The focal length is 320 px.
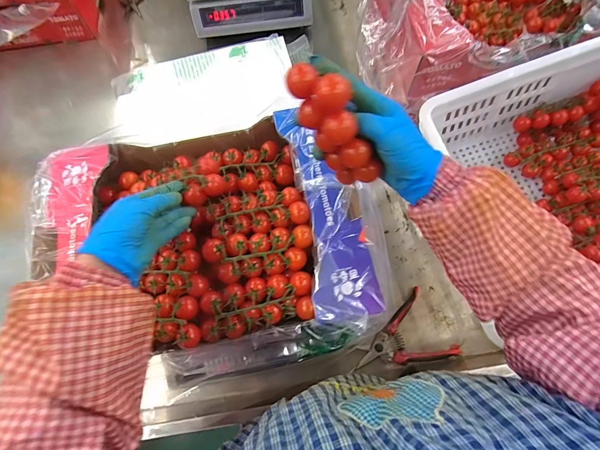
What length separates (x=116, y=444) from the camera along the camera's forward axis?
0.259 m

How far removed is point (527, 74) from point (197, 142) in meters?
0.531

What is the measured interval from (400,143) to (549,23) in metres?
0.603

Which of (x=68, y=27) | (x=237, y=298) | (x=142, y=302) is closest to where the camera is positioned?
(x=142, y=302)

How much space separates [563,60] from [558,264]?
42.1 cm

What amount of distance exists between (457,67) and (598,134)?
28.6 cm

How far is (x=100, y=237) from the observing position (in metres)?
0.277

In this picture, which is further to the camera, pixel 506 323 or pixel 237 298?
pixel 237 298

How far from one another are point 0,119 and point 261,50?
0.623 meters

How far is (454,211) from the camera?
27.8 cm

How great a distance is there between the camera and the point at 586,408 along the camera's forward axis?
218 mm

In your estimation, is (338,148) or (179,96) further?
(179,96)

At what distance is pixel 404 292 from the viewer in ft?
1.899

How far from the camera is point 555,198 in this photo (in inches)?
21.80

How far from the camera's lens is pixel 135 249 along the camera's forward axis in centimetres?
29.7

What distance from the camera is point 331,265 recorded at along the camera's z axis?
0.380 m

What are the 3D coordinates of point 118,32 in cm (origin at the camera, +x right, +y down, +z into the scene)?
(-51.3, -54.1, 89.7)

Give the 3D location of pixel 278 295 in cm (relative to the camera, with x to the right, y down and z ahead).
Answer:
(-2.6, 8.4, 37.8)

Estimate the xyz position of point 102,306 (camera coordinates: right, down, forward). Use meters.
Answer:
(-0.154, 0.063, 0.248)

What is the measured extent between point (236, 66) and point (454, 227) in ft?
2.143

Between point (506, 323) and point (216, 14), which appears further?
point (216, 14)

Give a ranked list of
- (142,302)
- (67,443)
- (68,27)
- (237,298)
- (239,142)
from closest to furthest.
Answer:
(67,443), (142,302), (237,298), (239,142), (68,27)

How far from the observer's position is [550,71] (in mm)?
521
